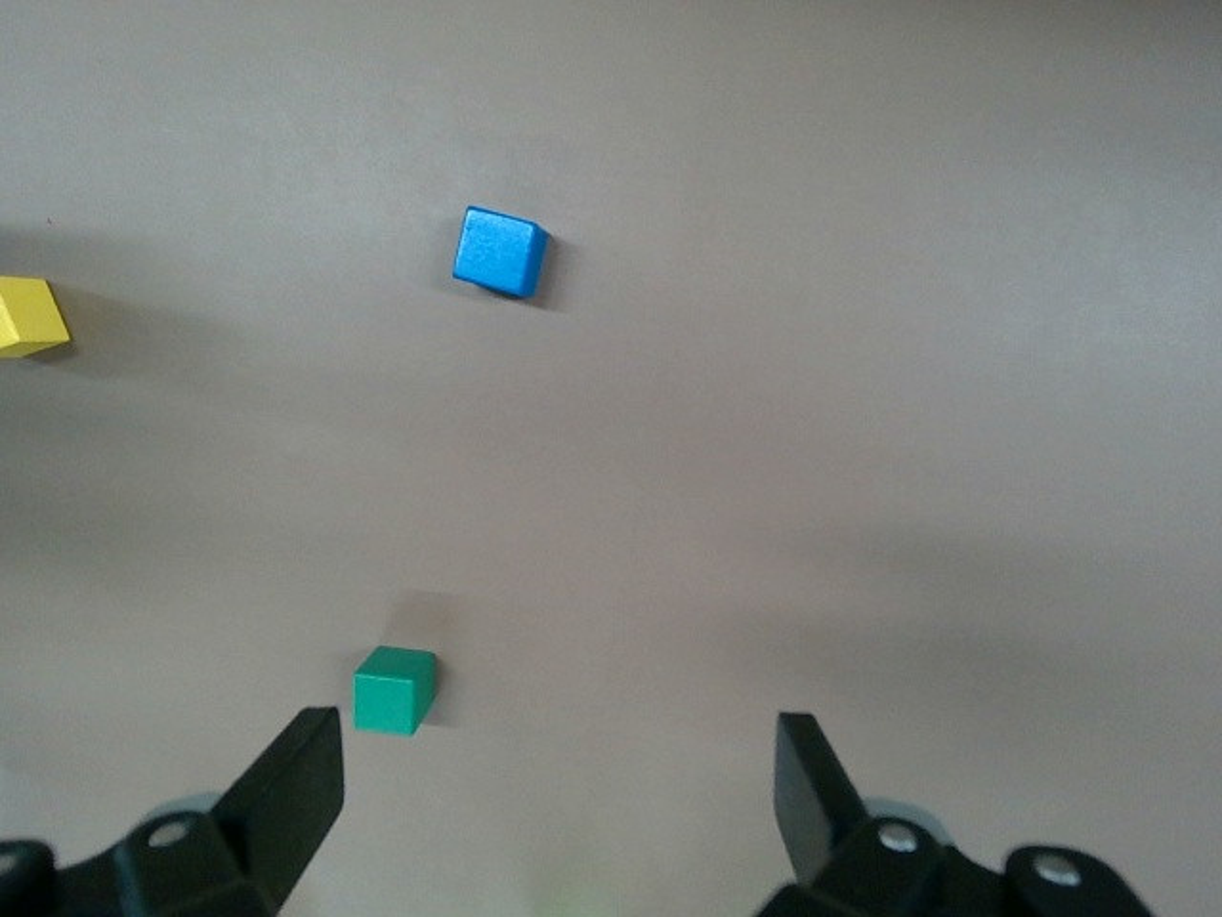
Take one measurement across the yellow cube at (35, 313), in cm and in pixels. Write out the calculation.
Real size ~ 5.6 cm
Edges: (35, 279), (35, 350)
Apparent size = 350 - 279 = 71 px
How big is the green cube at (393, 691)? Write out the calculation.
Real size ~ 6.7 cm
Edges: (389, 733), (398, 647)
Apparent size = sqrt((398 - 389)**2 + (733 - 647)**2) = 86 px
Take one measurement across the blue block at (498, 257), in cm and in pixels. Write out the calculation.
Real size ~ 5.1 cm
Edges: (490, 290), (510, 216)
Apparent size = sqrt((510 - 490)**2 + (290 - 216)**2) = 77 px
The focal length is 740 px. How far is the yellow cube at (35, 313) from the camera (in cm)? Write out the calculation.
Depth = focal length * real size / apparent size = 740 * 5.6 / 71 = 58.4 cm
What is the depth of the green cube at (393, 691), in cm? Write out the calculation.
Depth = focal length * real size / apparent size = 740 * 6.7 / 86 = 57.7 cm
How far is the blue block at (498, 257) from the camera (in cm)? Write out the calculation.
Depth = focal length * real size / apparent size = 740 * 5.1 / 77 = 49.0 cm
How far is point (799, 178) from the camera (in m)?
0.526
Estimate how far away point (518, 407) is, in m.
0.571
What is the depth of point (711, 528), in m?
0.580
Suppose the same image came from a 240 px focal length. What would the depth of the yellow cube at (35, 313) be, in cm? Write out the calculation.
Depth = focal length * real size / apparent size = 240 * 5.6 / 71 = 18.9 cm
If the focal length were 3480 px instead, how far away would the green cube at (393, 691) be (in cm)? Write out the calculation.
Depth = focal length * real size / apparent size = 3480 * 6.7 / 86 = 271.1 cm
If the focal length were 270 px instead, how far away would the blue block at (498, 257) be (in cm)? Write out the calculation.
Depth = focal length * real size / apparent size = 270 * 5.1 / 77 = 17.9 cm
